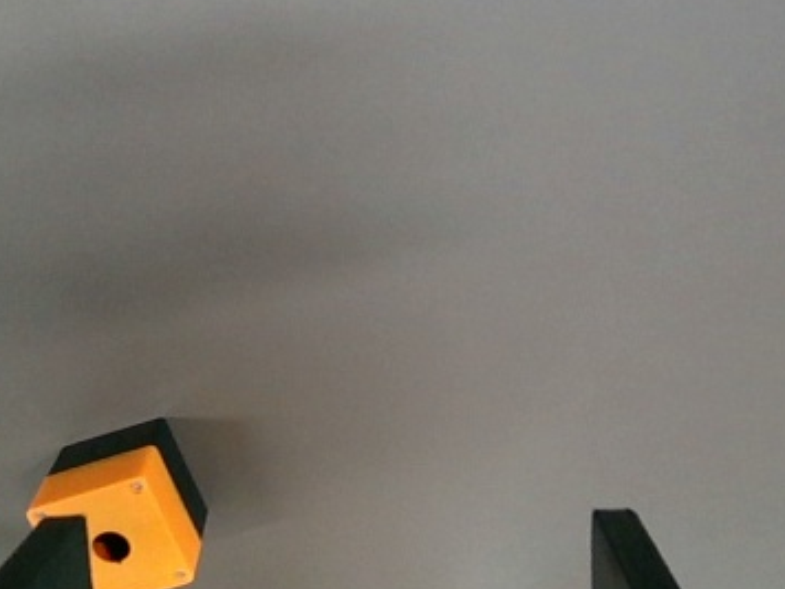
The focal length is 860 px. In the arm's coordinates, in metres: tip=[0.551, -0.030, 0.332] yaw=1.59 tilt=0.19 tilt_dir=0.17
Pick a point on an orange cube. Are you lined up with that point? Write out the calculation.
Orange cube: pixel (122, 512)
Spot straight below the gripper: (354, 143)
Gap right in the image ≈ -0.137 m
Gap up in the image ≈ -0.198 m
Image right, in the arm's axes = (cos(yaw), sin(yaw)) = (cos(1.59), sin(1.59)) = (-0.019, 1.000)
Image up, in the arm's axes = (-sin(yaw), cos(yaw)) = (-1.000, -0.019)
Move = gap right × image right + gap up × image up = -0.137 × (-0.019, 1.000) + (-0.198) × (-1.000, -0.019) = (0.201, -0.133) m
Target = tip + move = (0.551, -0.030) + (0.201, -0.133) = (0.752, -0.163) m
Distance to move = √(0.201² + (-0.133)²) = 0.241 m
Lined up (within 0.02 m)? 0.241 ≥ 0.02, so no
